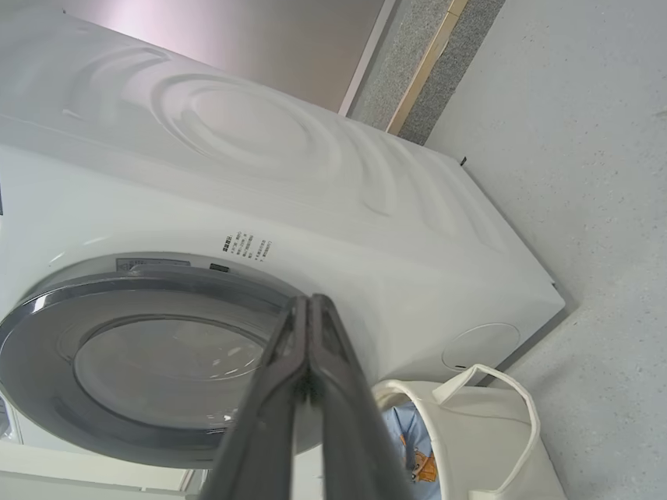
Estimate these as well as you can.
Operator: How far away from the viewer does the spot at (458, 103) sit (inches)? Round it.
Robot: approximately 37 inches
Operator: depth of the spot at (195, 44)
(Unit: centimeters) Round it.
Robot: approximately 107 centimeters
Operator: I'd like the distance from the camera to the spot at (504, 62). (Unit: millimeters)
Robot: approximately 821 millimeters
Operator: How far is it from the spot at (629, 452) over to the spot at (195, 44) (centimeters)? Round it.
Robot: approximately 126 centimeters
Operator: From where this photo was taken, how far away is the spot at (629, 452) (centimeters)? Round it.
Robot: approximately 44 centimeters
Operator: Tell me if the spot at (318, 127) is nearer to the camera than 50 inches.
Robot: yep
